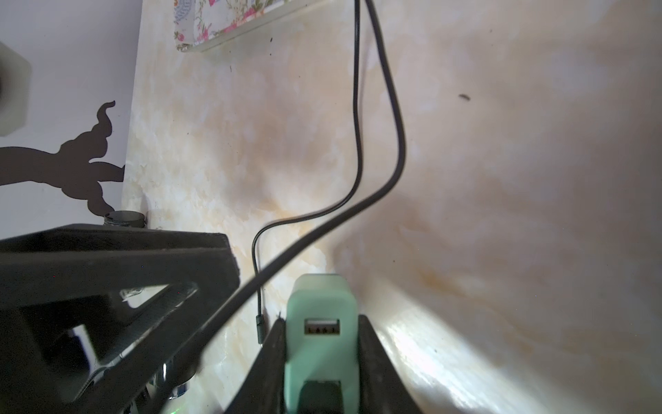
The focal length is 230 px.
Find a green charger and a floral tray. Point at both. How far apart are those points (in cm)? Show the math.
Green charger: pixel (322, 309), depth ≈ 8.2 cm
Floral tray: pixel (210, 22), depth ≈ 20.9 cm
Difference across the image ≈ 21.0 cm
Depth difference = 20.9 − 8.2 = 12.7 cm
Straight-line distance = √(difference across the image² + depth difference²) = √(21.0² + 12.7²) = 24.5 cm
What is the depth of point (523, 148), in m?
0.09
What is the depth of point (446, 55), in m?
0.10
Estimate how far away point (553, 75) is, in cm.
8.1
